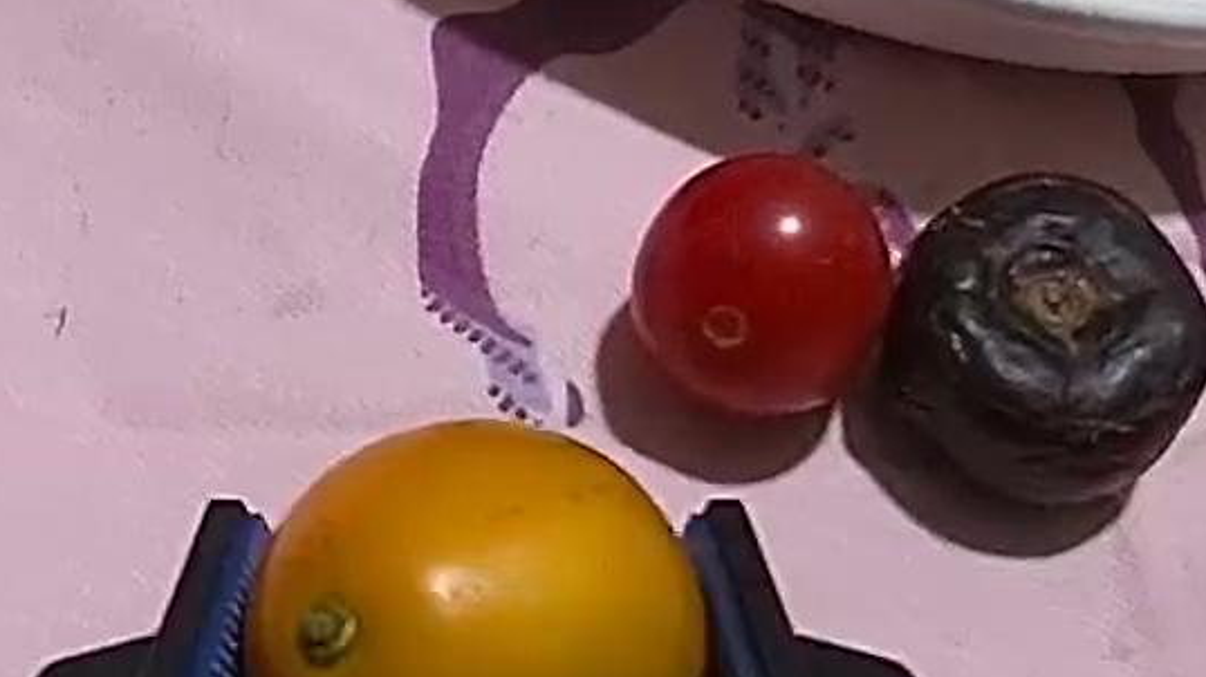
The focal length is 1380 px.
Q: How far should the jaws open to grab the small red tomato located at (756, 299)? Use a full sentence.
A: To grasp the small red tomato located at (756, 299), the gripper must open about 2.8 cm.
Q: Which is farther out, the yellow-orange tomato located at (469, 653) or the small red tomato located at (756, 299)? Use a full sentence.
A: Checking the yellow-orange tomato located at (469, 653) against the small red tomato located at (756, 299), the farther from the camera turns out to be the small red tomato.
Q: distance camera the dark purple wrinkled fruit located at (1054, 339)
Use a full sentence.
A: Measured from the camera, the dark purple wrinkled fruit located at (1054, 339) is 14.6 cm away.
